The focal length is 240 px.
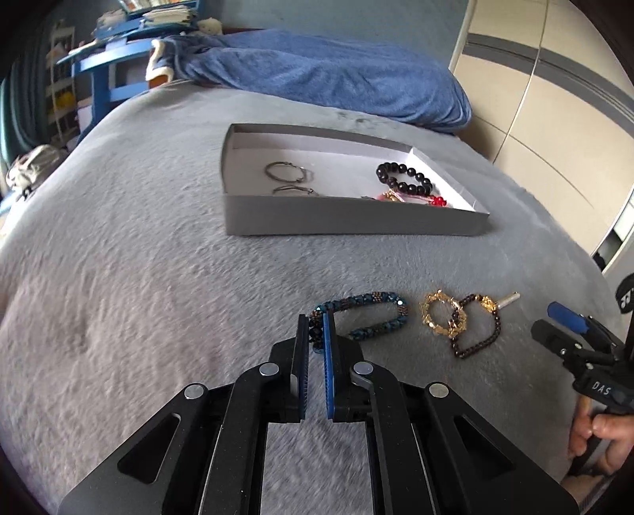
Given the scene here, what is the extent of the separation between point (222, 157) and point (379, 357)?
0.19 m

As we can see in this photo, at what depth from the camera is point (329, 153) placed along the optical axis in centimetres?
32.3

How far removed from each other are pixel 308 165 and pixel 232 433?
0.28 meters

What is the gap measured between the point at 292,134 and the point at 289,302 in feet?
0.80

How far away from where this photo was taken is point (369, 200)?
6.85 inches

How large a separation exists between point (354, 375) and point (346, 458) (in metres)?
0.05

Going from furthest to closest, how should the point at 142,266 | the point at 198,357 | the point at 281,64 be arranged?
the point at 281,64
the point at 142,266
the point at 198,357

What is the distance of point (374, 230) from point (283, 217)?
0.262ft

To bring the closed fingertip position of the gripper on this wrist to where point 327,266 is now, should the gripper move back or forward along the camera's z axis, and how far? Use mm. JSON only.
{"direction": "forward", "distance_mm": 41}

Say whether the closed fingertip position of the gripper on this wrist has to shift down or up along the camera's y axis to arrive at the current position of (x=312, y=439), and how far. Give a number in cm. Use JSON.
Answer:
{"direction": "down", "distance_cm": 4.7}

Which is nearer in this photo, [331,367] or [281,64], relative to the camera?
[331,367]

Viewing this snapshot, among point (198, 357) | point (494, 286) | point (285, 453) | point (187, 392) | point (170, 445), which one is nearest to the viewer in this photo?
point (170, 445)

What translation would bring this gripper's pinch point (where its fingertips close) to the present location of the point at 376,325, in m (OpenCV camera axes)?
(0.036, 0.004, 0.011)

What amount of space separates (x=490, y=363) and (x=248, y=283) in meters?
0.18

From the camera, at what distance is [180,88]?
1.698ft

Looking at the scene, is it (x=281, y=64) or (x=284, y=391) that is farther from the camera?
(x=281, y=64)

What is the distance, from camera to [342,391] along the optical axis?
0.07 m

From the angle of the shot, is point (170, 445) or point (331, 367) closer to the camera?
point (170, 445)

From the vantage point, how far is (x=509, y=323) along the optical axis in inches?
6.54

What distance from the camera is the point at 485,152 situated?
123.7 centimetres

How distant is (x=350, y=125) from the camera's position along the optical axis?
0.49m

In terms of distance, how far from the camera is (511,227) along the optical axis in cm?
32.7

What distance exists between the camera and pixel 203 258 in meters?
0.15

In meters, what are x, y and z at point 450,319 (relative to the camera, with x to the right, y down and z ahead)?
(0.099, 0.043, 0.157)

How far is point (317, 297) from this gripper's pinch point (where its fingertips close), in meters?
0.02

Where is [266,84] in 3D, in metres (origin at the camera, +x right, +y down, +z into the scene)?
(-0.181, -0.636, 0.699)

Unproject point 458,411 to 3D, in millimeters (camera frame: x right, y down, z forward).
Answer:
(41, 44, 52)
